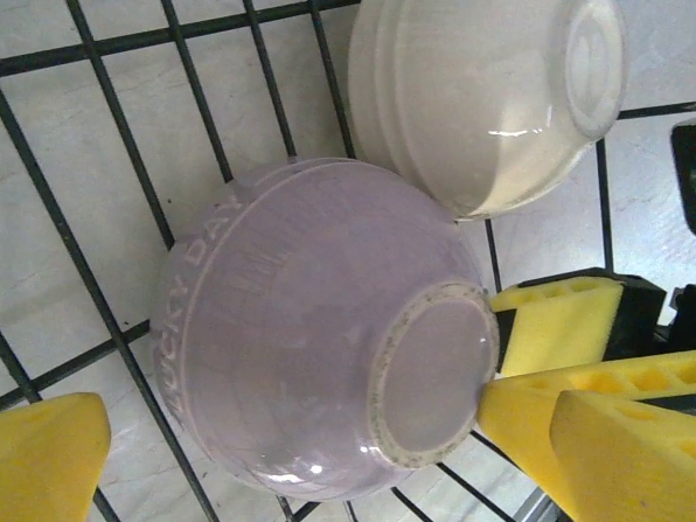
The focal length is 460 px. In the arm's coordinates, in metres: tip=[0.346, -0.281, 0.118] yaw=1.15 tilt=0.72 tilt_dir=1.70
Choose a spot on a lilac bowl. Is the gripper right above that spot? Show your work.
Lilac bowl: pixel (325, 328)
Going straight down, the gripper lands at: (277, 385)
Offset right in the picture: about 0.010 m
Offset up in the picture: about 0.013 m
Picture right, in the arm's axes = (cos(yaw), sin(yaw)) = (cos(1.15), sin(1.15)) = (0.408, 0.913)
Picture up, in the arm's axes = (-sin(yaw), cos(yaw)) = (-0.913, 0.408)
Move = offset right * picture right + offset up * picture up = 0.010 * (0.408, 0.913) + 0.013 * (-0.913, 0.408) = (-0.008, 0.014) m
New position = tip + move = (0.346, -0.281) + (-0.008, 0.014) = (0.338, -0.267) m
Length of the move = sqrt((-0.008)^2 + 0.014^2) = 0.016 m
Lined up (within 0.02 m)? 0.016 < 0.02, so yes
